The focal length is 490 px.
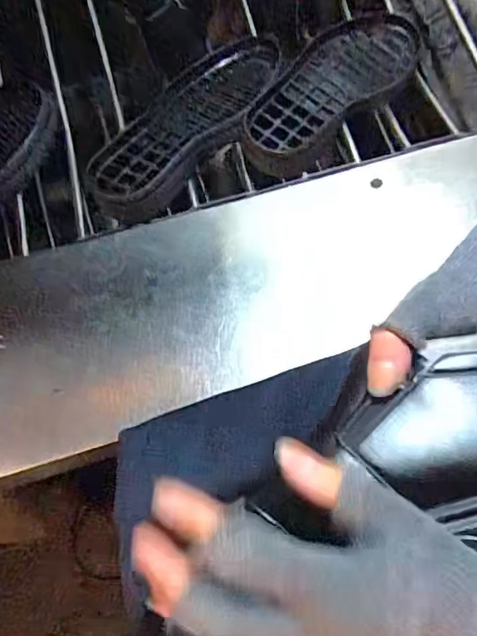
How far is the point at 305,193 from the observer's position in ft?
1.860

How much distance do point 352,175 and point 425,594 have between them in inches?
18.15

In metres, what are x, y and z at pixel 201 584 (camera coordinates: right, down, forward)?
(-0.015, 0.124, 0.210)

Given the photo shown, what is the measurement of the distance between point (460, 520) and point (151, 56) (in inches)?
24.79

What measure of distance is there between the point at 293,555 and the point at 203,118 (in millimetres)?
583

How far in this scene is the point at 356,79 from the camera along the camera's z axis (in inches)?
26.61

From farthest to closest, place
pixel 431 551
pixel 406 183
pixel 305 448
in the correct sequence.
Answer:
pixel 406 183 > pixel 305 448 > pixel 431 551

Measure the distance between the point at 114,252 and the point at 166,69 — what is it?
24.8 cm

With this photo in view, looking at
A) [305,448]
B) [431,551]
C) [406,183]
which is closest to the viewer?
[431,551]

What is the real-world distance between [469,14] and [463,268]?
633mm

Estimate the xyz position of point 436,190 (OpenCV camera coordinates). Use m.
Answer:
(0.226, -0.132, 0.541)

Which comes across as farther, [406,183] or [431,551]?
[406,183]

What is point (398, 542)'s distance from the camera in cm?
20.9

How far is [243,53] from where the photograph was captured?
67.1 centimetres

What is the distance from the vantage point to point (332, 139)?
62.1 cm

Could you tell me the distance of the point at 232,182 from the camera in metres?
0.649

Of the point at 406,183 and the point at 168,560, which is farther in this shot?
the point at 406,183

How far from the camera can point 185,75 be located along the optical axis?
2.241ft

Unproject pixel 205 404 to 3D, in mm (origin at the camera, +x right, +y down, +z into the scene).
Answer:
(-23, 87, 458)

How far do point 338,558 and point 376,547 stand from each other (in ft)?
0.064

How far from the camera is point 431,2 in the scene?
79.3 cm

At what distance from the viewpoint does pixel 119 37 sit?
68.1 cm
